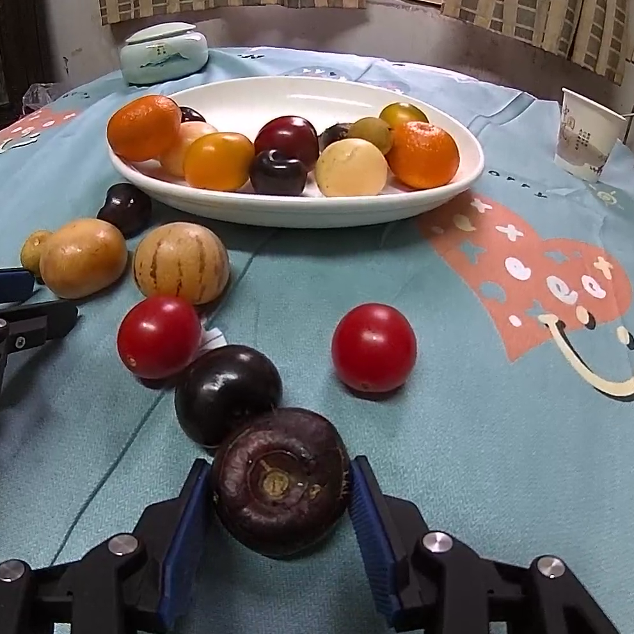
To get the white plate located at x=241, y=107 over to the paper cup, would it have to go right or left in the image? Right.
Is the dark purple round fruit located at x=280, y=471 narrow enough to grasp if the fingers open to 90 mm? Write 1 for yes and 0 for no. 1
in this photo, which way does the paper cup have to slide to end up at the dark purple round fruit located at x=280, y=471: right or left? Left.
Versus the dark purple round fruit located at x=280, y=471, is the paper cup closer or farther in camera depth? Farther.
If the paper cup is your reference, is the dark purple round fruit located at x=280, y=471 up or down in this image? Down.
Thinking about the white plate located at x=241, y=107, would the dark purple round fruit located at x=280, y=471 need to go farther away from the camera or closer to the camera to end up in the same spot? Farther.
